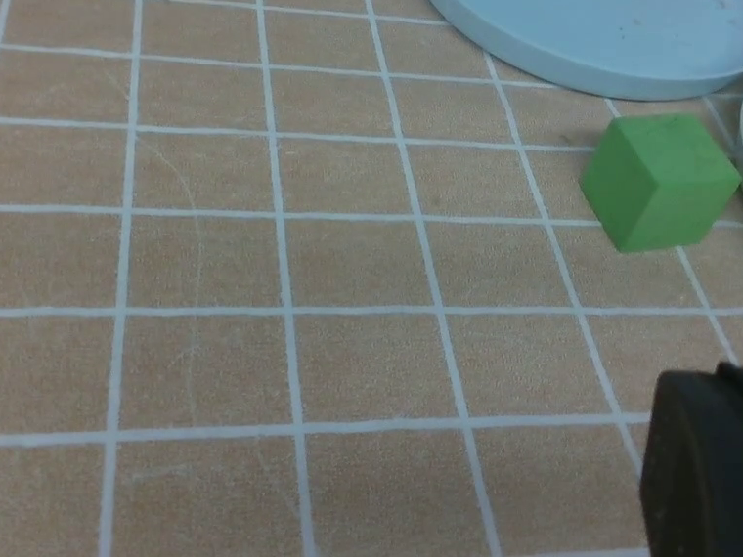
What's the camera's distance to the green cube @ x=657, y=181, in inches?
11.2

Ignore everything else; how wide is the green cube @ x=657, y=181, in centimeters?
4.7

